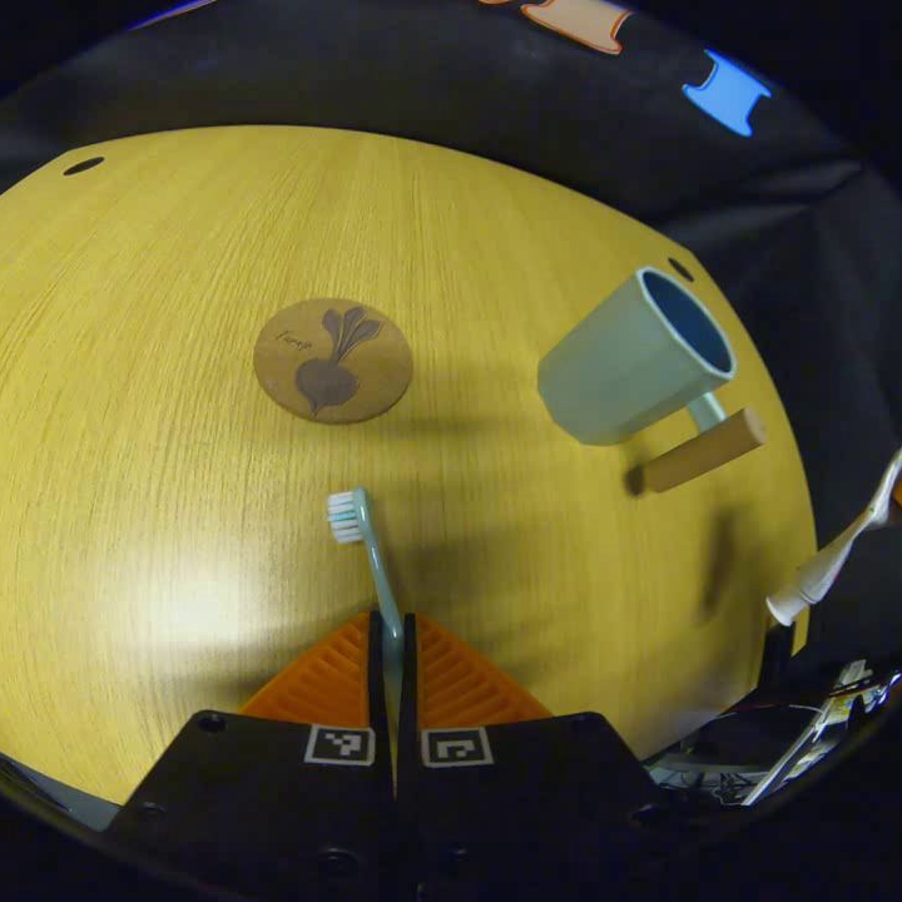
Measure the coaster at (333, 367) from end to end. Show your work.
Physical size ≈ 8.3 cm
Opposite edges: (254, 360), (411, 360)
Apparent size = 411 - 254 = 157 px
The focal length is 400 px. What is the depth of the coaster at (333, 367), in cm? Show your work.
Distance from the camera = focal length × physical size / apparent size = 400 × 8.3 / 157 = 21.1 cm
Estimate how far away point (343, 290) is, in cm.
22.3
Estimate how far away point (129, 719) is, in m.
0.107
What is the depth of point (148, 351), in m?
0.175
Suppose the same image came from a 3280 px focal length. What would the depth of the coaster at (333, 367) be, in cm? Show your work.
Distance from the camera = focal length × physical size / apparent size = 3280 × 8.3 / 157 = 173.4 cm
